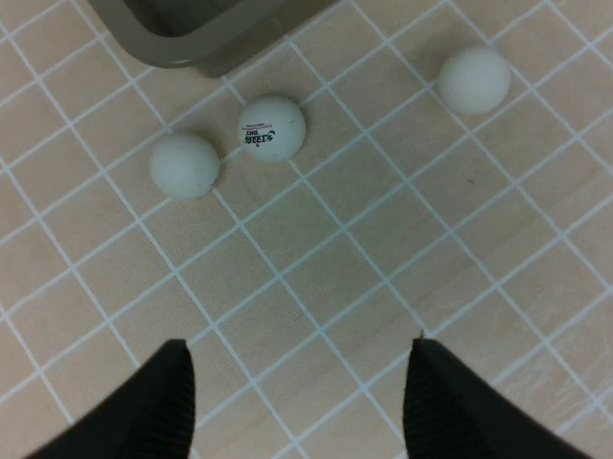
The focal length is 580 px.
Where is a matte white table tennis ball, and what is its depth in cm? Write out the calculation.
Position in the image: (183, 164)
Opposite edges: (149, 166), (219, 166)
Size in pixels = 219 - 149 = 70 px
Physical size: about 3.9 cm
Distance = focal length * physical size / size in pixels = 580 * 3.9 / 70 = 32.3 cm
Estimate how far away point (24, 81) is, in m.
0.38
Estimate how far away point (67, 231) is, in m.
0.35
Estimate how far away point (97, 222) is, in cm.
35.0
